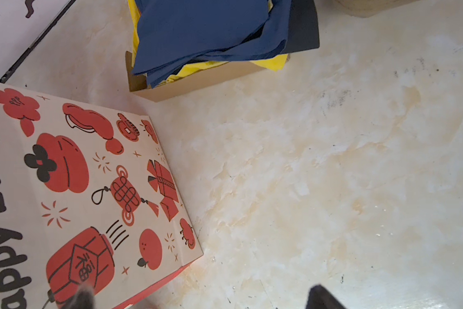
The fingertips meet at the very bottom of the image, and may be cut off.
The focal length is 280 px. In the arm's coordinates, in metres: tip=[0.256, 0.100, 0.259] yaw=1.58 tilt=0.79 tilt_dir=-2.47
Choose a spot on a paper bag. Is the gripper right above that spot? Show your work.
Paper bag: at (69, 210)
Going straight down, the gripper lands at: (314, 219)
Gap right in the image ≈ -0.152 m
Gap up in the image ≈ 0.018 m
Image right, in the arm's axes = (cos(yaw), sin(yaw)) = (cos(1.58), sin(1.58)) = (-0.009, 1.000)
Image up, in the arm's axes = (-sin(yaw), cos(yaw)) = (-1.000, -0.009)
Move = gap right × image right + gap up × image up = -0.152 × (-0.009, 1.000) + 0.018 × (-1.000, -0.009) = (-0.017, -0.152) m
Target = tip + move = (0.256, 0.100) + (-0.017, -0.152) = (0.239, -0.052) m
Length of the move = √((-0.017)² + (-0.152)²) = 0.153 m
Lined up (within 0.02 m)? 0.153 ≥ 0.02, so no
